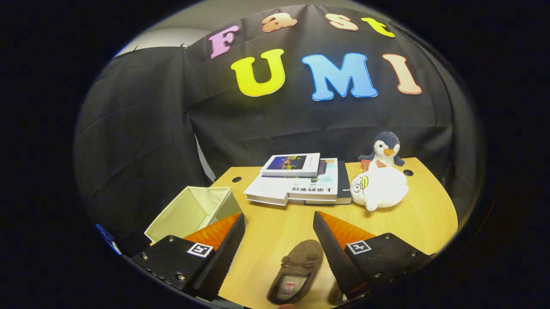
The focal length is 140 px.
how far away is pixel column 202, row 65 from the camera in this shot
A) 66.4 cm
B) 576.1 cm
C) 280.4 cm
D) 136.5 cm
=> A) 66.4 cm
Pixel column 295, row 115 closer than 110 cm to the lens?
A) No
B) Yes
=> B) Yes
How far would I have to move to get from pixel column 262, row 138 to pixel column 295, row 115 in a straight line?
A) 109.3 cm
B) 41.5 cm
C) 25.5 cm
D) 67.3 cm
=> C) 25.5 cm
